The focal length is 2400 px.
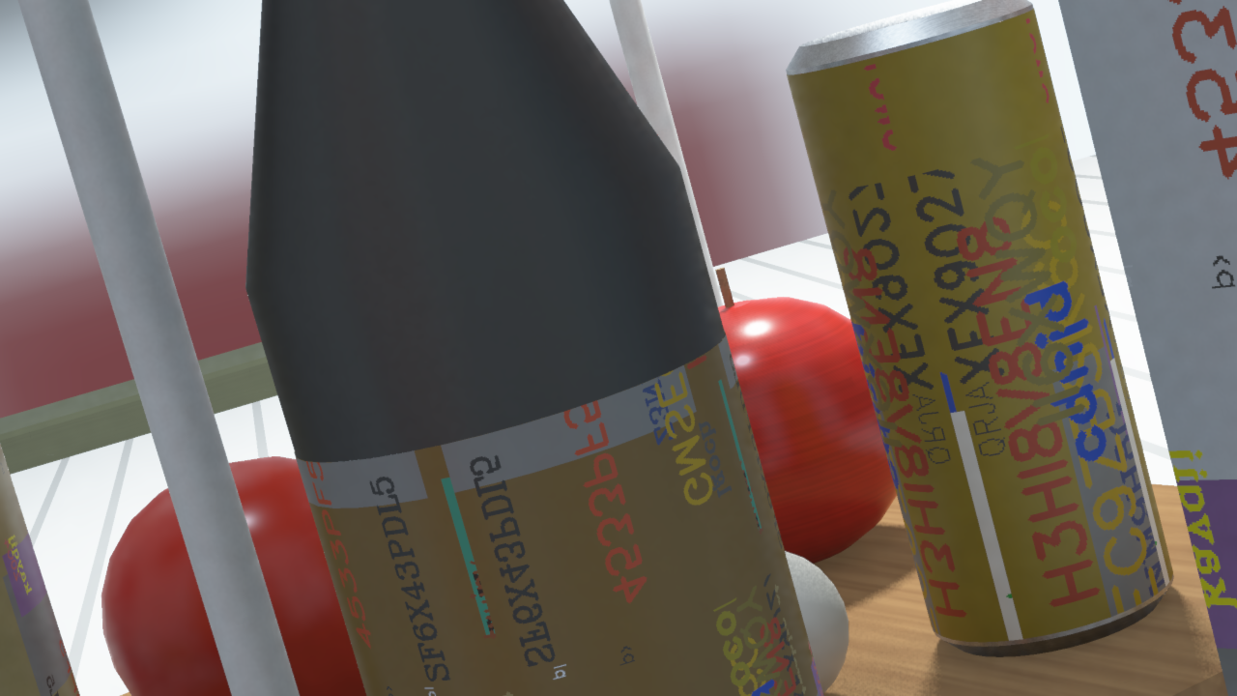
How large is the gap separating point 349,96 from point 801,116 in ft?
0.713

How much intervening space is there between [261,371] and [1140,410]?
3.600 feet

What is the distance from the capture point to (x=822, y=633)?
0.494m

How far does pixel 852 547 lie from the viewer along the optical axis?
2.062 ft

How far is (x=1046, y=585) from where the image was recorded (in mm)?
494

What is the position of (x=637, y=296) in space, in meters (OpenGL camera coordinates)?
(0.002, 0.006, -0.300)

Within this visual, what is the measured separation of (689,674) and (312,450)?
0.184ft

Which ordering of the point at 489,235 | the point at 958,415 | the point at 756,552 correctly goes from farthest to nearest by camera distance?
the point at 958,415 → the point at 756,552 → the point at 489,235

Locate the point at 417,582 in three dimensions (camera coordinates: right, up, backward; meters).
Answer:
(-0.025, -0.029, -0.301)

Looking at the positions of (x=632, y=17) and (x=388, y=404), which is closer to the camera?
(x=388, y=404)

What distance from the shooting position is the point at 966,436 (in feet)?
1.612

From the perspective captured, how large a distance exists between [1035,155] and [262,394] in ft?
4.276

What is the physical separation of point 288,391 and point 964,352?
0.211 metres

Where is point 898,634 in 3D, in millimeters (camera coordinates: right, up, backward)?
(63, -65, -542)

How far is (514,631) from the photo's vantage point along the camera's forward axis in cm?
29.8

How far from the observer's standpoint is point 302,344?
30.2cm

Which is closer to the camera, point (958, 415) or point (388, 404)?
point (388, 404)

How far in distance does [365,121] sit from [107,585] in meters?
0.308

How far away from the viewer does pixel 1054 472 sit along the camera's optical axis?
0.490m

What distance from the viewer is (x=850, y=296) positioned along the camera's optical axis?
50.5cm

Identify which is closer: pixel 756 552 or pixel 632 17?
pixel 756 552

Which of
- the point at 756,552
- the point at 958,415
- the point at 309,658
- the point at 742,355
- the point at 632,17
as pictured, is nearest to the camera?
the point at 756,552

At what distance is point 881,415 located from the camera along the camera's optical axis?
0.509m
